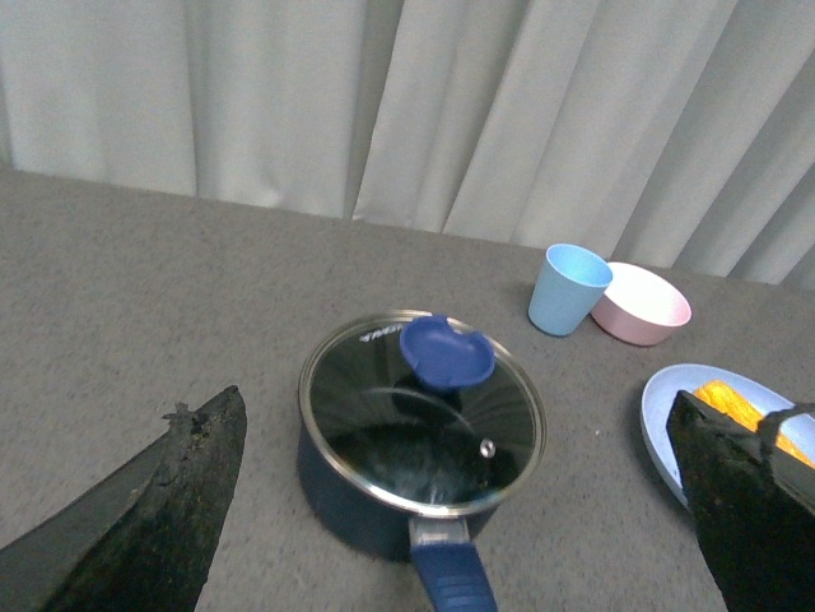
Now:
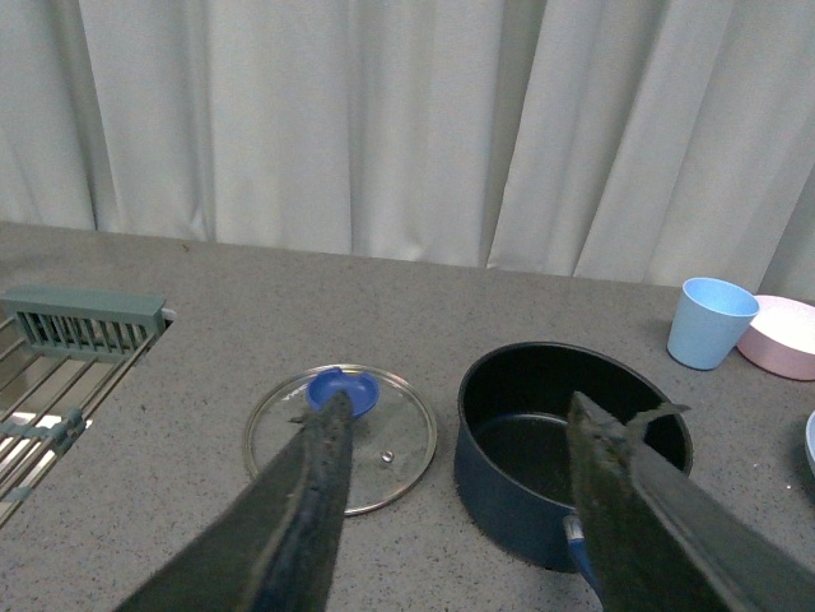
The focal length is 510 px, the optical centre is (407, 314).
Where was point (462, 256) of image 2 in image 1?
[326, 205]
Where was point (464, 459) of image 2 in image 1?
[306, 447]
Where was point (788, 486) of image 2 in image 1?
[623, 452]
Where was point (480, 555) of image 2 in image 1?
[321, 553]
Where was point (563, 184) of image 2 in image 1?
[435, 133]
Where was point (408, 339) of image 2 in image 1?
[256, 301]
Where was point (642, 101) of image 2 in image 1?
[519, 50]
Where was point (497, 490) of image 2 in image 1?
[337, 489]
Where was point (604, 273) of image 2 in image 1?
[472, 231]
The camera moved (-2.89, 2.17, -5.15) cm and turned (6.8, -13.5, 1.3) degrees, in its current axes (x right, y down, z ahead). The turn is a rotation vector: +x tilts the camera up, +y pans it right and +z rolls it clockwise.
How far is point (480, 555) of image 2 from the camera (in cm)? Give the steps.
Same point in image 1: (321, 553)
Lens distortion: small
Corrected for the turn = (321, 553) rotated by (-6.8, 13.5, -1.3) degrees = (447, 629)
Parallax in y = 629 - 555 = 74 px
Pixels from centre = 629 - 314 = 315 px
Depth = (focal length * move down - pixels from centre * move ahead) / parallax = (510 * 2.17 - 315 * (-5.15)) / 74 = (1106.7 - (-1622.25)) / 74 = 2728.95 / 74 = 36.9 cm
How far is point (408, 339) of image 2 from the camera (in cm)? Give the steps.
Same point in image 1: (256, 301)
Lens distortion: small
Corrected for the turn = (256, 301) rotated by (-6.8, 13.5, -1.3) degrees = (381, 363)
Parallax in x = 381 - 408 = -27 px
Pixels from centre = 381 - 407 = -26 px
Depth = (focal length * move right - pixels from centre * move ahead) / parallax = (510 * (-2.89) - (-26) * (-5.15)) / (-27) = (-1473.9 - 133.9) / (-27) = -1607.8 / (-27) = 59.5 cm
